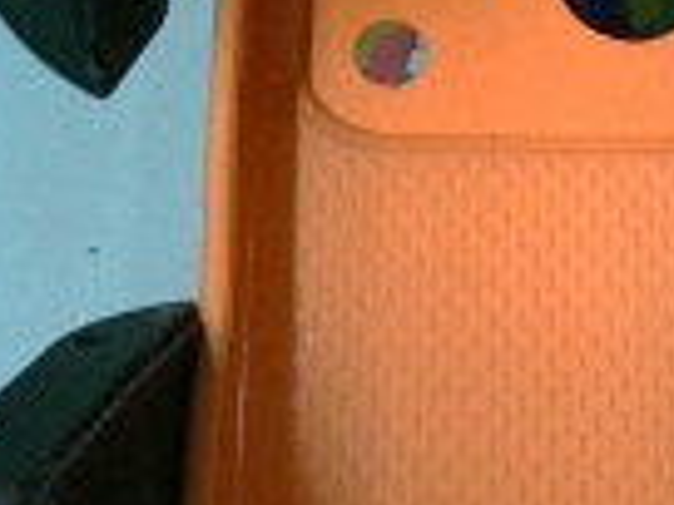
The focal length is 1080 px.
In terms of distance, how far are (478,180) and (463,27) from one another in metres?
0.015

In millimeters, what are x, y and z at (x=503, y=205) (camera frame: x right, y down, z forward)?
(14, -4, 92)

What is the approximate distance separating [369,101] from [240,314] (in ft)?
0.074

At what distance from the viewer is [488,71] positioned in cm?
9.6

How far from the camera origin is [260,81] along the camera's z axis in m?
0.095

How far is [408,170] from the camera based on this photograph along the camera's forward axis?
9.4 centimetres

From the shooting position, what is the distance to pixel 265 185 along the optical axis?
94mm

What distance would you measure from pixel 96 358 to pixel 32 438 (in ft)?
0.038

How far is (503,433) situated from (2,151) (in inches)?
5.34

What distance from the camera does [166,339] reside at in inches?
3.25

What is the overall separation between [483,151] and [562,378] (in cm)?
2.1

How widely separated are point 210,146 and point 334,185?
0.012 m

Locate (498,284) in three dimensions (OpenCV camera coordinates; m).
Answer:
(0.014, 0.003, 0.090)

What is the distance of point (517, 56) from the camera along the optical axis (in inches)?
3.78

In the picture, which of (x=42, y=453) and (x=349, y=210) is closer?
(x=42, y=453)

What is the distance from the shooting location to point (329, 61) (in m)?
0.098

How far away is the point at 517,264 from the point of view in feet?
0.297

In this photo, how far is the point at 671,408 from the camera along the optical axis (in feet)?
0.279

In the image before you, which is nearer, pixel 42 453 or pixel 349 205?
pixel 42 453

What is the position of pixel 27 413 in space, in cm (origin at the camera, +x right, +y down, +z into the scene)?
(-1.9, 1.0, 7.2)

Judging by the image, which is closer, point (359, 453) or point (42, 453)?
point (42, 453)
